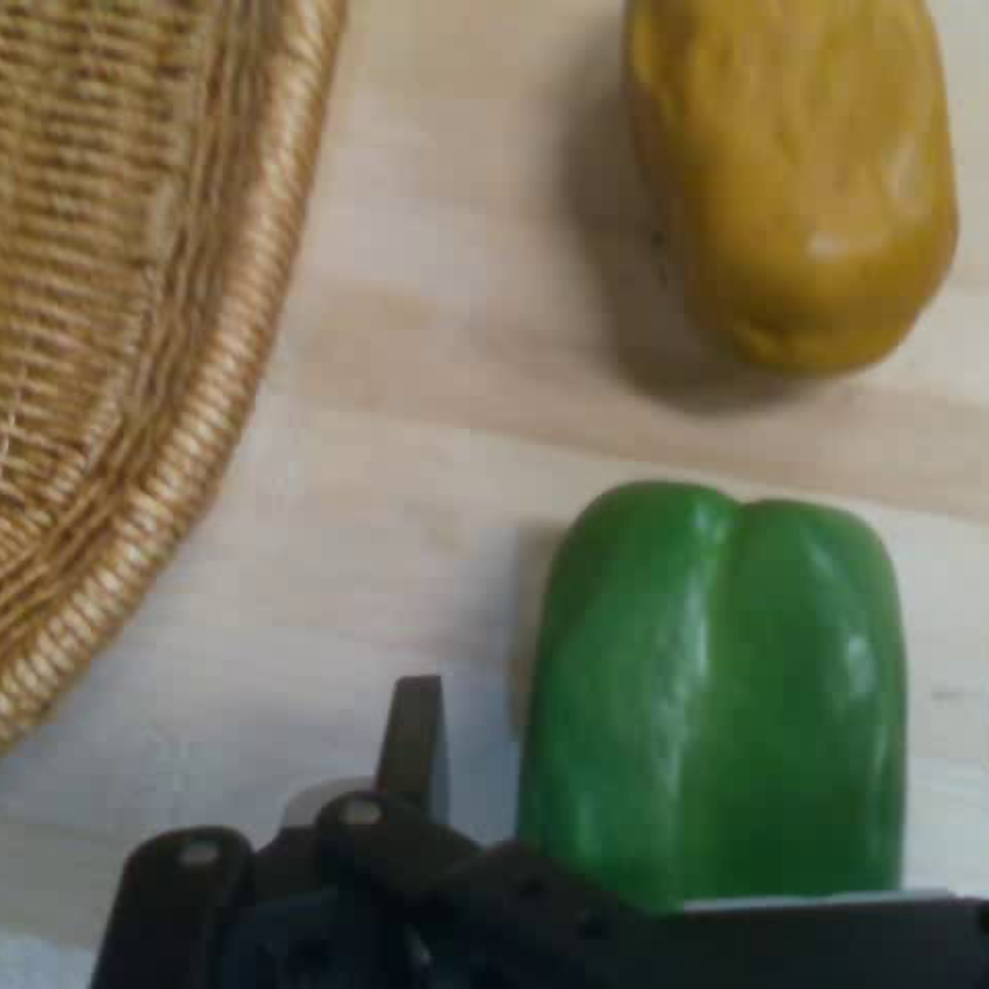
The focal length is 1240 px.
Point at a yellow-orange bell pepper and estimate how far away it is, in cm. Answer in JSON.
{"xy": [792, 176], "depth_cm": 21.5}
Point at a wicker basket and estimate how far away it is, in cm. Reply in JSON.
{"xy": [13, 371], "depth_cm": 26.2}
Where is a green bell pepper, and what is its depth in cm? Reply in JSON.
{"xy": [718, 691], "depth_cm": 19.9}
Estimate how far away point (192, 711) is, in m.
0.258
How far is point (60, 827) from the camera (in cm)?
25.7
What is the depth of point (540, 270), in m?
0.267
